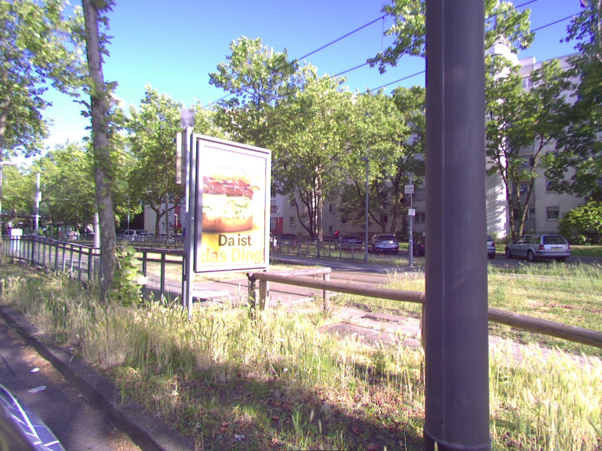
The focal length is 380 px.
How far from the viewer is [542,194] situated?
122ft

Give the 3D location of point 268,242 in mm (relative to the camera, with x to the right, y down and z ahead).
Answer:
(-536, 271, 6276)

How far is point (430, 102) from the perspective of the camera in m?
2.04

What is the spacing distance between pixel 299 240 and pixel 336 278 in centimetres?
798

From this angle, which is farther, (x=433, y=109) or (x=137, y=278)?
(x=137, y=278)

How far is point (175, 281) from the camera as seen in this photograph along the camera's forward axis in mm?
10879

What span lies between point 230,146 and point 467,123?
4283 millimetres

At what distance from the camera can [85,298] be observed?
7.50 metres

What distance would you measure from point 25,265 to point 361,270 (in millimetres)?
11520

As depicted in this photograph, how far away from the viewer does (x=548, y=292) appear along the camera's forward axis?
8.29 m

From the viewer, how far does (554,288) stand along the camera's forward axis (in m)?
8.92

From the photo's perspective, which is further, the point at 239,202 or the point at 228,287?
the point at 228,287

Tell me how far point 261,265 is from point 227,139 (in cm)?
199

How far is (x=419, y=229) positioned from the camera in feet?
149

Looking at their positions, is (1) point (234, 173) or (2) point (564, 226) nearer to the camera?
(1) point (234, 173)

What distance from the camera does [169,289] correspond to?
9.08 m

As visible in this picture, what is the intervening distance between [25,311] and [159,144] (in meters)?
26.5

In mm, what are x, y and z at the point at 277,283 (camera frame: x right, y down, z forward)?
(-632, 1558, 10489)

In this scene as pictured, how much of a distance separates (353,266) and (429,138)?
13837 millimetres

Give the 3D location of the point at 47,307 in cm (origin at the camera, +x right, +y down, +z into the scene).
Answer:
(-456, 143, 700)

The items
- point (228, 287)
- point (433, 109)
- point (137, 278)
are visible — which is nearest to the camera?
point (433, 109)

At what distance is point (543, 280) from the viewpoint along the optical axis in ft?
31.5

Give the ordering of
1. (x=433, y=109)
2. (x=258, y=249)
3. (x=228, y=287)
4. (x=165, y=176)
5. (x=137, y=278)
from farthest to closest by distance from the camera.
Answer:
(x=165, y=176) → (x=228, y=287) → (x=258, y=249) → (x=137, y=278) → (x=433, y=109)
